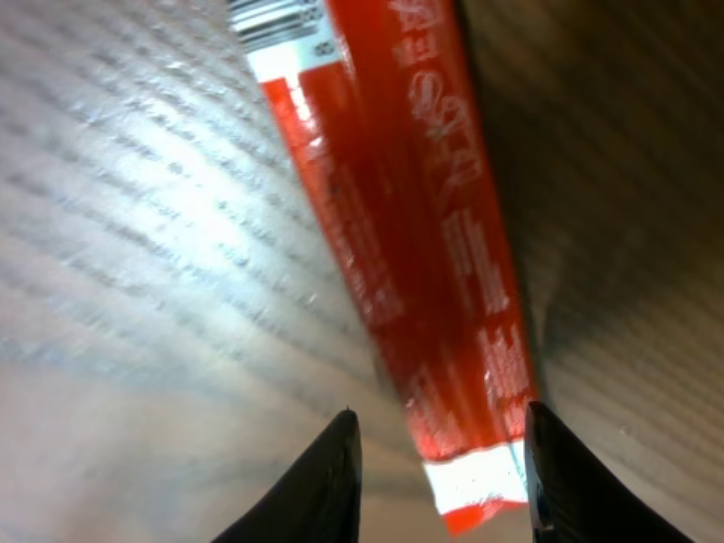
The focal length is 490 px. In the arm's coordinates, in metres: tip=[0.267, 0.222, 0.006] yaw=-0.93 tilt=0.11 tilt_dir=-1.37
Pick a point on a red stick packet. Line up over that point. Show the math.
Red stick packet: pixel (356, 62)
Spot straight below the gripper: (426, 420)
Error right in the image ≈ -0.010 m
Error up in the image ≈ 0.069 m
Image right, in the arm's axes = (cos(yaw), sin(yaw)) = (cos(-0.93), sin(-0.93)) = (0.598, -0.802)
Image up, in the arm's axes = (-sin(yaw), cos(yaw)) = (0.802, 0.598)
Move = error right · image right + error up · image up = -0.010 · (0.598, -0.802) + 0.069 · (0.802, 0.598) = (0.049, 0.049) m
Target = tip + move = (0.267, 0.222) + (0.049, 0.049) = (0.316, 0.271) m
Length of the move = √(0.049² + 0.049²) = 0.069 m
Lined up to begin with (within 0.02 m)? 0.069 ≥ 0.02, so no
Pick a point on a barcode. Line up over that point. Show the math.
Barcode: pixel (263, 24)
Spot straight below the gripper: (426, 420)
Error right in the image ≈ -0.024 m
Error up in the image ≈ 0.074 m
Image right, in the arm's axes = (cos(yaw), sin(yaw)) = (cos(-0.93), sin(-0.93)) = (0.598, -0.802)
Image up, in the arm's axes = (-sin(yaw), cos(yaw)) = (0.802, 0.598)
Move = error right · image right + error up · image up = -0.024 · (0.598, -0.802) + 0.074 · (0.802, 0.598) = (0.045, 0.064) m
Target = tip + move = (0.267, 0.222) + (0.045, 0.064) = (0.312, 0.286) m
Length of the move = √(0.045² + 0.064²) = 0.078 m
Lined up to begin with (within 0.02 m)? 0.078 ≥ 0.02, so no
